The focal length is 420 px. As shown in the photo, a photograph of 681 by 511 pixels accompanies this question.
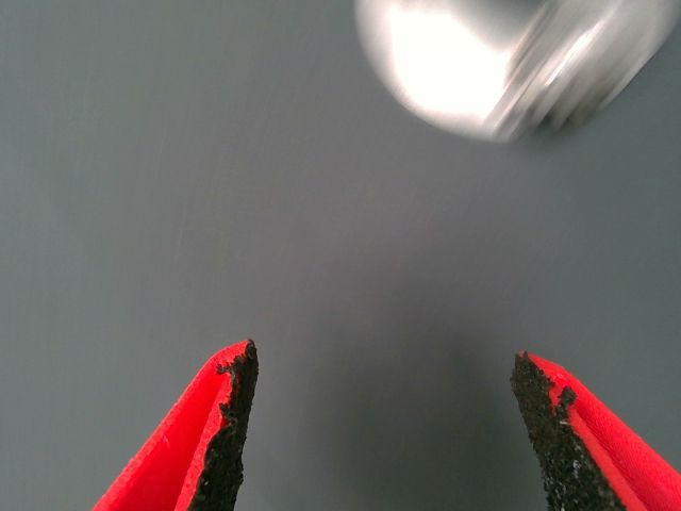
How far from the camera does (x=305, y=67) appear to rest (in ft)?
0.601

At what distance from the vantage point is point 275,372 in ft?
0.583

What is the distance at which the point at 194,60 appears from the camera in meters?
0.185

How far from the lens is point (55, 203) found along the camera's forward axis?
0.603ft

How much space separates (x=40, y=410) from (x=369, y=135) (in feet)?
0.615

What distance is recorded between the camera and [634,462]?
66mm

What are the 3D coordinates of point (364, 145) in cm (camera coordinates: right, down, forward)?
(0.7, -5.0, 18.1)

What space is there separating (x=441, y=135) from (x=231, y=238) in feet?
0.335

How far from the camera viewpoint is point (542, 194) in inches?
7.09

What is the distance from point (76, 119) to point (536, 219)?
0.211 m

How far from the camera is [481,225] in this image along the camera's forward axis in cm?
18.0

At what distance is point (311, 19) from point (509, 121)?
0.099 m

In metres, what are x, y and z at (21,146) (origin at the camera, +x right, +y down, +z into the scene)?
(-0.148, -0.051, 0.186)

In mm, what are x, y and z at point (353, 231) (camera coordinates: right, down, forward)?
(3, -12, 180)

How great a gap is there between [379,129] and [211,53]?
84mm

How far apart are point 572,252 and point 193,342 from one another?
169mm

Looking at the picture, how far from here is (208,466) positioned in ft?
0.210

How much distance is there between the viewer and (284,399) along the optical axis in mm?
177
